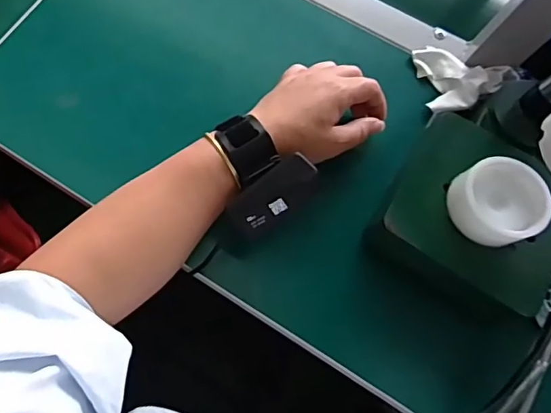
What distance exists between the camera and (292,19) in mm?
512

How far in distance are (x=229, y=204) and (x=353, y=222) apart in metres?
0.133

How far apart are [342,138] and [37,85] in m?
0.280

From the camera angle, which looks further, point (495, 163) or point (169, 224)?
point (495, 163)

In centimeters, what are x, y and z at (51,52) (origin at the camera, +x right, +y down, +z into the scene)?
(-21.7, -14.9, 44.8)

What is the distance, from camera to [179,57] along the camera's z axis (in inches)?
19.04

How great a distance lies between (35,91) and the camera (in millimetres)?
432

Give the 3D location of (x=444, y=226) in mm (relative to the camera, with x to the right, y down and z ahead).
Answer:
(127, 14, 424)

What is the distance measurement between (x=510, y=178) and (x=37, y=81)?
40.8cm

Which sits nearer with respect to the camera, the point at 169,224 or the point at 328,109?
the point at 169,224

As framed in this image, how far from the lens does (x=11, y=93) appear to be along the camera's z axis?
420 mm

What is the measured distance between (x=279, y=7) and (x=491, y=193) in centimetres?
26.7

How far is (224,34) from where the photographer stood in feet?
1.647

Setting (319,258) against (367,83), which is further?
(319,258)

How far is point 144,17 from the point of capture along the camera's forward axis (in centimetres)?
49.1

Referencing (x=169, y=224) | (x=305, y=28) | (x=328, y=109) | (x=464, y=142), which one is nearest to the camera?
(x=169, y=224)

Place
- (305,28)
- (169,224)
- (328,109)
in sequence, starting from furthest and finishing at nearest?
(305,28) → (328,109) → (169,224)

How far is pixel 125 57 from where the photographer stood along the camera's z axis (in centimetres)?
47.2

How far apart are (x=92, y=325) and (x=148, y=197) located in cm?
9.9

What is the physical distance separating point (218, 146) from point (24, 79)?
20.6cm

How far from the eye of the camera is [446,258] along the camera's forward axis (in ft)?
1.360

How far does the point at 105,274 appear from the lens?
34.6 centimetres

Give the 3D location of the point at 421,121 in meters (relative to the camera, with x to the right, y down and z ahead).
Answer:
(0.131, -0.081, 0.493)
